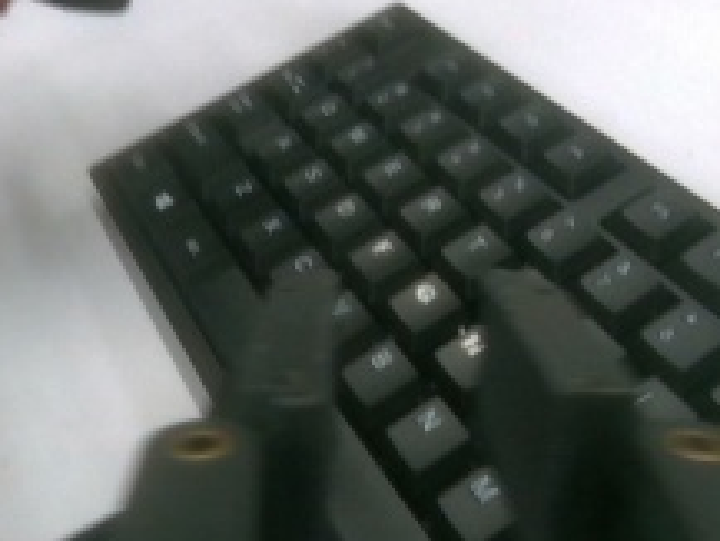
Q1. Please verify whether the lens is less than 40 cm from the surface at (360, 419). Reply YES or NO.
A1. YES.

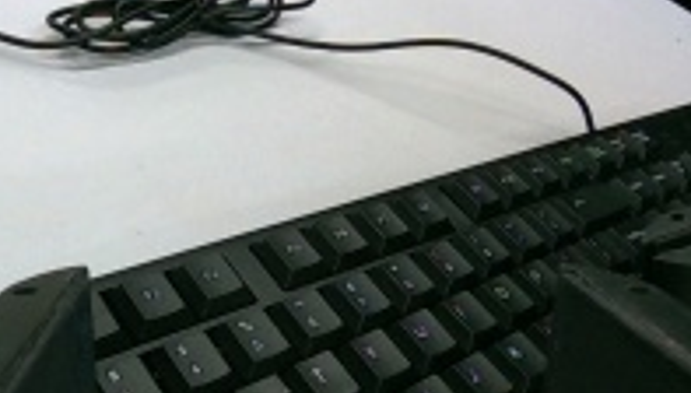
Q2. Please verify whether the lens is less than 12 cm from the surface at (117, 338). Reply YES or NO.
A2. NO.

